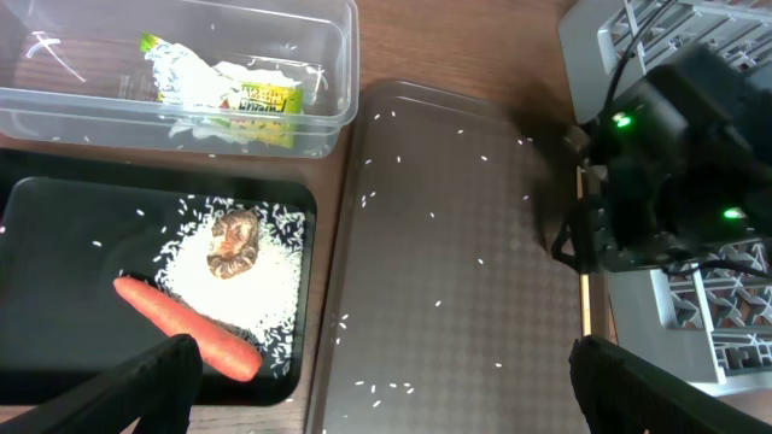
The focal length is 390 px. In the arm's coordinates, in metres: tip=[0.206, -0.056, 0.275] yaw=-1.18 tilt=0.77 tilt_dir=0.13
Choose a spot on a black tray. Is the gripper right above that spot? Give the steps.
Black tray: pixel (74, 330)
Where the gripper would land: (313, 336)
Gap right in the image ~ -0.193 m
Gap up in the image ~ 0.003 m
Image right, in the arm's axes = (cos(yaw), sin(yaw)) = (cos(-1.18), sin(-1.18)) = (0.381, -0.925)
Image up, in the arm's axes = (-sin(yaw), cos(yaw)) = (0.925, 0.381)
Move = gap right * image right + gap up * image up = -0.193 * (0.381, -0.925) + 0.003 * (0.925, 0.381) = (-0.071, 0.180) m
New position = tip + move = (0.206, -0.056) + (-0.071, 0.180) = (0.135, 0.124) m
Distance to move = sqrt((-0.071)**2 + 0.180**2) = 0.193 m
Lined up (within 0.02 m)? 0.193 >= 0.02, so no
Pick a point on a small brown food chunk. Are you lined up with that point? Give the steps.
Small brown food chunk: pixel (232, 257)
Where the gripper would land: (313, 336)
Gap right in the image ~ -0.074 m
Gap up in the image ~ 0.065 m
Image right, in the arm's axes = (cos(yaw), sin(yaw)) = (cos(-1.18), sin(-1.18)) = (0.381, -0.925)
Image up, in the arm's axes = (-sin(yaw), cos(yaw)) = (0.925, 0.381)
Move = gap right * image right + gap up * image up = -0.074 * (0.381, -0.925) + 0.065 * (0.925, 0.381) = (0.032, 0.093) m
New position = tip + move = (0.206, -0.056) + (0.032, 0.093) = (0.238, 0.037) m
Distance to move = sqrt(0.032**2 + 0.093**2) = 0.098 m
Lined up (within 0.02 m)? 0.098 >= 0.02, so no
